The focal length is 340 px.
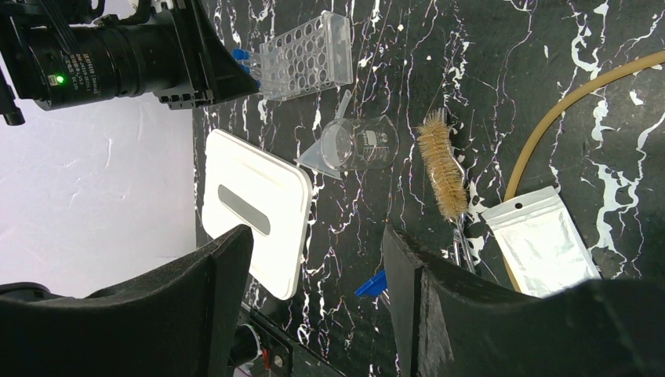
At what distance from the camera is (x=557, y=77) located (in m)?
0.26

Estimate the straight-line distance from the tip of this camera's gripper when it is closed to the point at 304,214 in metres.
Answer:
0.33

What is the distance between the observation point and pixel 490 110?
0.30 metres

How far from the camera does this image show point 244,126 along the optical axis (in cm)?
57.6

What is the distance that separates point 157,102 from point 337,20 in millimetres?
490

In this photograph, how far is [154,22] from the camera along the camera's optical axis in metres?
0.30

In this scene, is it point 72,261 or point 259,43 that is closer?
point 259,43

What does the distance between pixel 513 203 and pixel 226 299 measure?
25.4 centimetres

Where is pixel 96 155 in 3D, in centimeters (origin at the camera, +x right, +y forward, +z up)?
(-45.7, 65.1, 7.1)

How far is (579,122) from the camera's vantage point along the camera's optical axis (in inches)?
9.97

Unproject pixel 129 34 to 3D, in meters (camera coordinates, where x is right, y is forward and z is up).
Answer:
(-0.167, 0.275, 0.128)

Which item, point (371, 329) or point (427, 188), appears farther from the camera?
point (371, 329)

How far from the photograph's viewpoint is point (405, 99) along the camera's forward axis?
356mm

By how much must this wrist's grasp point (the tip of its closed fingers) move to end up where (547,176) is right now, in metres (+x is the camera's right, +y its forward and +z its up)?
(0.181, 0.123, 0.030)

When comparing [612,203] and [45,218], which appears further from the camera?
[45,218]

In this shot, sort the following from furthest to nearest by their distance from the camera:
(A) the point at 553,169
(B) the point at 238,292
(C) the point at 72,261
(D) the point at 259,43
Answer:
(C) the point at 72,261
(D) the point at 259,43
(A) the point at 553,169
(B) the point at 238,292

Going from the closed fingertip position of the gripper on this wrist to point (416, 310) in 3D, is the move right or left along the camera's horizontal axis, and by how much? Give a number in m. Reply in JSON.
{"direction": "right", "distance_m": 0.030}

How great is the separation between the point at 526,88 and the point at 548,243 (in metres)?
0.13

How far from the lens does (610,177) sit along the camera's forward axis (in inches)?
9.62

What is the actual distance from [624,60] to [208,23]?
1.112 ft

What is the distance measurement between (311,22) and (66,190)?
1.840 feet

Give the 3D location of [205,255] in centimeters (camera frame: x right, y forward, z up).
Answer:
(-3.9, 10.2, -1.9)

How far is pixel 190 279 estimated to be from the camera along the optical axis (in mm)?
86

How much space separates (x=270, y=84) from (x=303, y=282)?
0.29m

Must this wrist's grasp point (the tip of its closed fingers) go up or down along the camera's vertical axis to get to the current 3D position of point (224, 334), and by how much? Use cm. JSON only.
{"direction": "down", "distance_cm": 2.9}

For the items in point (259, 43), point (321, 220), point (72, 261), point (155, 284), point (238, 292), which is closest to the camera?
point (155, 284)

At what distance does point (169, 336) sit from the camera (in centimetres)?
7.3
